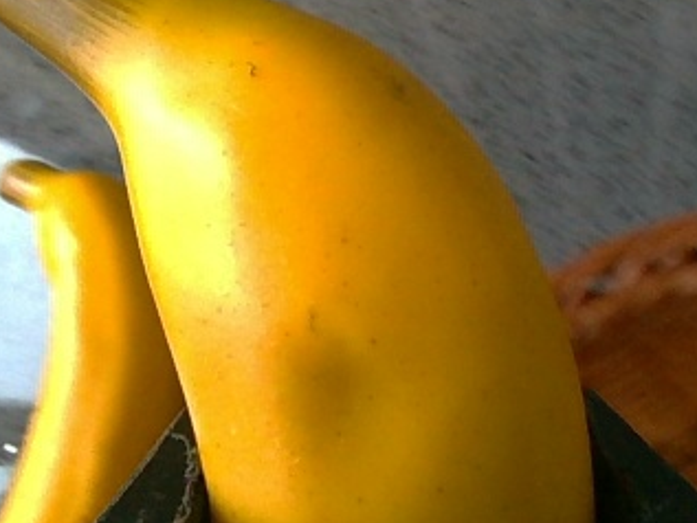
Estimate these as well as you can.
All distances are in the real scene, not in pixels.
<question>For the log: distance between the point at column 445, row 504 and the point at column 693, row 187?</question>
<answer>Around 7.4 inches</answer>
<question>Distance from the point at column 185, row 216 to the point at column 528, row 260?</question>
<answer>Around 1.2 inches</answer>
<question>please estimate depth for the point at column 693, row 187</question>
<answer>Around 9.2 inches</answer>
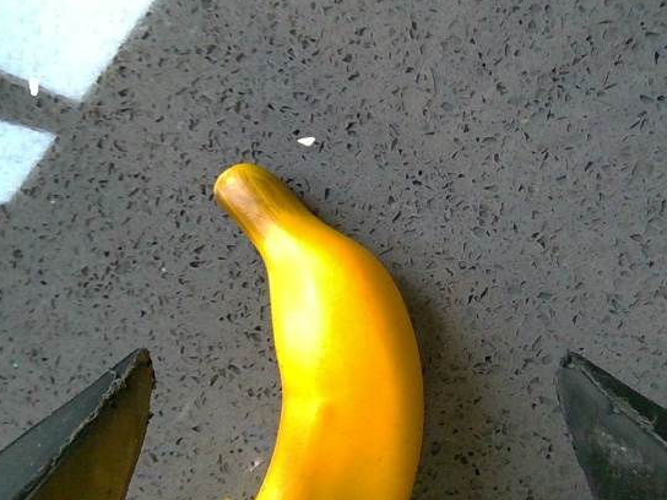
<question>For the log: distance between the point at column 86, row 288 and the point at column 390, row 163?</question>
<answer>Around 4.1 inches</answer>
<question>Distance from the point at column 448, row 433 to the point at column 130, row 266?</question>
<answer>Around 4.4 inches</answer>
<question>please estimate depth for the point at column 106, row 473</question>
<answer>Around 3.1 inches</answer>
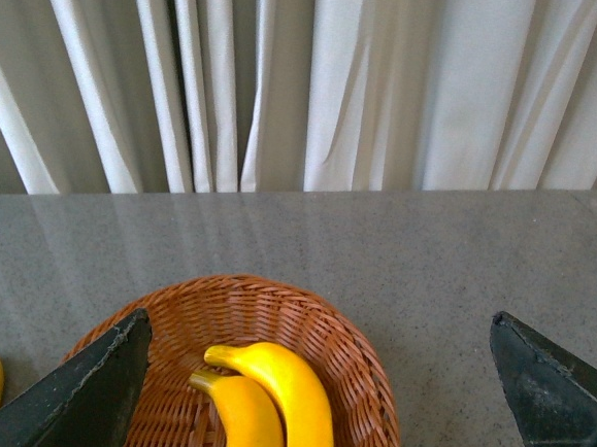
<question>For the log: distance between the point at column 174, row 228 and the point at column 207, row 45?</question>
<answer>Around 9.7 inches</answer>
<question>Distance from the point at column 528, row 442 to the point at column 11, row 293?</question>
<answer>Around 20.6 inches</answer>
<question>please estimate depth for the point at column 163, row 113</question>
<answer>Around 22.9 inches</answer>
